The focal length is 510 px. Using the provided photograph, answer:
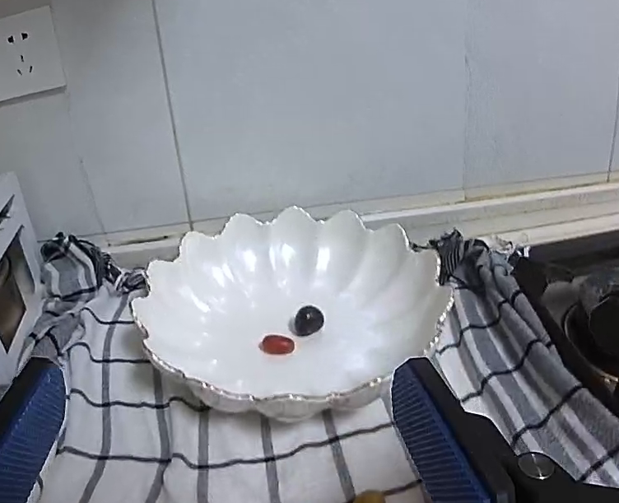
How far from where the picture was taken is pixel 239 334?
1.573ft

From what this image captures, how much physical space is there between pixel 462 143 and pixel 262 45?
263 mm

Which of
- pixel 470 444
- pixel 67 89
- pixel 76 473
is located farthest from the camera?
pixel 67 89

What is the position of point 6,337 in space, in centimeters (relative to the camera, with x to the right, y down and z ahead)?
(-30.6, 9.2, 44.7)

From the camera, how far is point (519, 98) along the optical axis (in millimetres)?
562

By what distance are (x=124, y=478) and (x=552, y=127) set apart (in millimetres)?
617

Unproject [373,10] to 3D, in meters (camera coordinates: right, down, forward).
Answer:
(0.074, -0.249, 0.484)

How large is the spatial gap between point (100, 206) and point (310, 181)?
244 mm

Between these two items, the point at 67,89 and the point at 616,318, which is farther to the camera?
the point at 67,89

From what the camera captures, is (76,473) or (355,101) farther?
(355,101)

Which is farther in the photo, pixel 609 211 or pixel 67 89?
pixel 609 211

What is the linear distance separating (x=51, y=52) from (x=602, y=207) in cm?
73.6

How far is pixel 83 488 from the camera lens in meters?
0.329

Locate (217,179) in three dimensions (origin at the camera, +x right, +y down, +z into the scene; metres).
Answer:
(-0.102, -0.081, 0.552)

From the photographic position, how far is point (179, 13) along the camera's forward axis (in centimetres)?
45.2

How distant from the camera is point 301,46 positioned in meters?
0.493

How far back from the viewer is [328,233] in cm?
55.8

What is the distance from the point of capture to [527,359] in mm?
405

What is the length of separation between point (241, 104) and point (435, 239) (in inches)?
11.29

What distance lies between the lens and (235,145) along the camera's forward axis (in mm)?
536

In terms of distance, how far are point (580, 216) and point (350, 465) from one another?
501 millimetres

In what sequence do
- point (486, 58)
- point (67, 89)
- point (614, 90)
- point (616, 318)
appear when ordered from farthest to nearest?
point (614, 90), point (486, 58), point (67, 89), point (616, 318)

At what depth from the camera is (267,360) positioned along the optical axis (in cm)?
44.7
